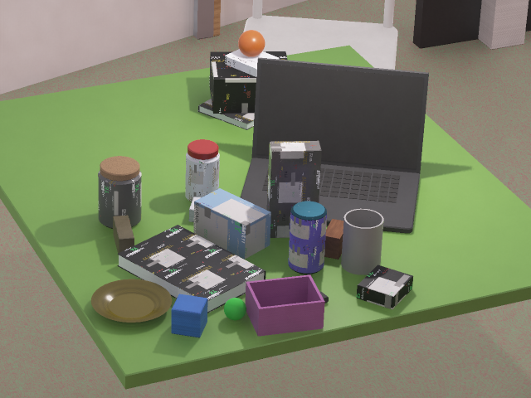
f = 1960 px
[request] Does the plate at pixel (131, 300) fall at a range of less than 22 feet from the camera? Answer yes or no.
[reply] yes
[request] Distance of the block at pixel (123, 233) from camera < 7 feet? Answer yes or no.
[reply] no
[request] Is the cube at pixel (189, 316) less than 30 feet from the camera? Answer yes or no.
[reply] yes
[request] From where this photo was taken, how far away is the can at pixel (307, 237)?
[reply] I'd estimate 11.7 feet.
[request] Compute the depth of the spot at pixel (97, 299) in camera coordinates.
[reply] Estimated at 11.4 feet.
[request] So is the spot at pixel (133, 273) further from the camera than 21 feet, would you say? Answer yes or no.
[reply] no
